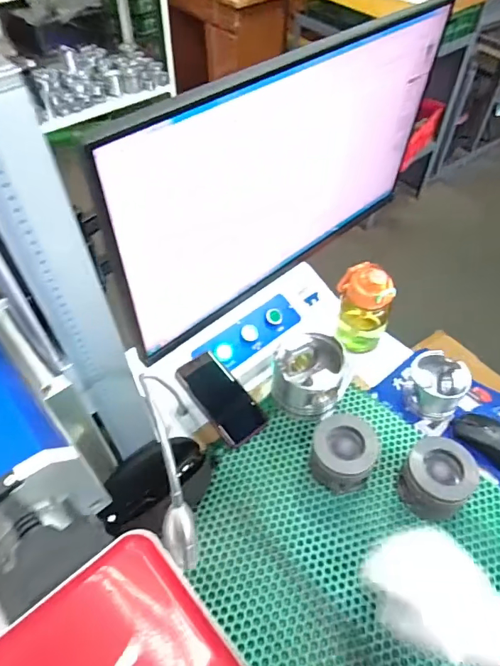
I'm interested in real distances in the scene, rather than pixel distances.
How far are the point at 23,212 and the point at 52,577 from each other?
0.810ft

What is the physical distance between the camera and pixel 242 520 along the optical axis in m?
0.64

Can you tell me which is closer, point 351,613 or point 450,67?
point 351,613

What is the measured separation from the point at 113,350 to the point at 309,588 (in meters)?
0.39

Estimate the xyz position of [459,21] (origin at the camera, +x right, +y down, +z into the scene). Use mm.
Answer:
(829, -1234, 1801)

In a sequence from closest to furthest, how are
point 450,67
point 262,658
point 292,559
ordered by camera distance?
point 262,658 < point 292,559 < point 450,67

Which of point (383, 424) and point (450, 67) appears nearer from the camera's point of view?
point (383, 424)

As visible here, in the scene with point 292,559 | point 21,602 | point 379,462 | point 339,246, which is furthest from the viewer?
point 339,246

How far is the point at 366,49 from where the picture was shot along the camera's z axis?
0.57 meters

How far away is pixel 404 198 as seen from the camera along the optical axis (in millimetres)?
2500

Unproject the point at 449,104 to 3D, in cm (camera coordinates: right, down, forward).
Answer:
(90.9, -104.1, 207.2)

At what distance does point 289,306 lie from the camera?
86.8cm

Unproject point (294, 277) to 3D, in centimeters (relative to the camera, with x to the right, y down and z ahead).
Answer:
(8.9, -11.0, 91.1)

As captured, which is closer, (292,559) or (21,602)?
(21,602)

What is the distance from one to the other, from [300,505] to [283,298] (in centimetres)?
38.1

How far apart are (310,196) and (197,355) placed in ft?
1.06

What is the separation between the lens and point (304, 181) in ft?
2.31

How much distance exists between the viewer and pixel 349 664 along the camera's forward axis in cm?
53.0

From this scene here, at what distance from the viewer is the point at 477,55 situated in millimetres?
1935

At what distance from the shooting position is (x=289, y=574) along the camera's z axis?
59.0 cm

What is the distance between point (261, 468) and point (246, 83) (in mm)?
515

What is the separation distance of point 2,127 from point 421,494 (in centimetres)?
60.0

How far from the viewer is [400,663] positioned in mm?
530
